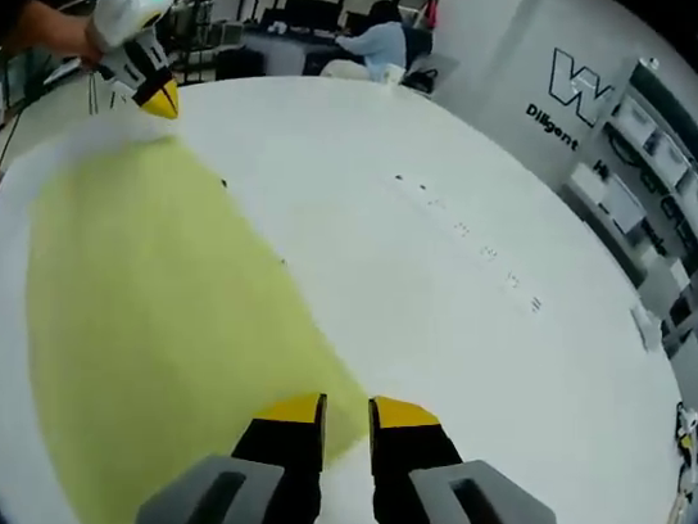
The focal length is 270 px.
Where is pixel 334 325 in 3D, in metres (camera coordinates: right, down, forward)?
(-0.010, 0.042, 0.177)

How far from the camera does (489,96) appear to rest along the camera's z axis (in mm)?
1837

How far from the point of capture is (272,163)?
28.0 cm

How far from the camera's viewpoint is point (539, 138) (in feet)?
5.552

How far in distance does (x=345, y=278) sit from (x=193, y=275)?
112 millimetres

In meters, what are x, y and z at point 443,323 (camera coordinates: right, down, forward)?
(0.076, 0.048, 0.205)

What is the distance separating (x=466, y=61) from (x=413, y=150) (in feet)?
6.883

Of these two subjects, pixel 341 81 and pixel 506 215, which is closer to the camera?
pixel 506 215

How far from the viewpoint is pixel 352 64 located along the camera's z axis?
5.098 ft

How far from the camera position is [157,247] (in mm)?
168

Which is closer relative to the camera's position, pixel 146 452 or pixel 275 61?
pixel 146 452

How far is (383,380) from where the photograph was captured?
0.162 metres

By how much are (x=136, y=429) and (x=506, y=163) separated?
0.794m

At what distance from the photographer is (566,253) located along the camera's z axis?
15.00 inches

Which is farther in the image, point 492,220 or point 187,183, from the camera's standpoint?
point 492,220

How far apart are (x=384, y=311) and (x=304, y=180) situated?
0.162 meters

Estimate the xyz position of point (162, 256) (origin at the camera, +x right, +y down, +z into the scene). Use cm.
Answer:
(-13.6, -0.5, 16.5)

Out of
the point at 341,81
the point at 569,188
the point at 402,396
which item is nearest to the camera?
the point at 402,396

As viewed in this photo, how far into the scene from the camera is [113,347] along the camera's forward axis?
0.380 ft

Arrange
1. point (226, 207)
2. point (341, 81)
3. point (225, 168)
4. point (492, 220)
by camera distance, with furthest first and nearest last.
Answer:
point (341, 81)
point (492, 220)
point (225, 168)
point (226, 207)

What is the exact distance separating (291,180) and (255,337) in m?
0.174

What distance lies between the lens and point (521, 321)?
233 millimetres
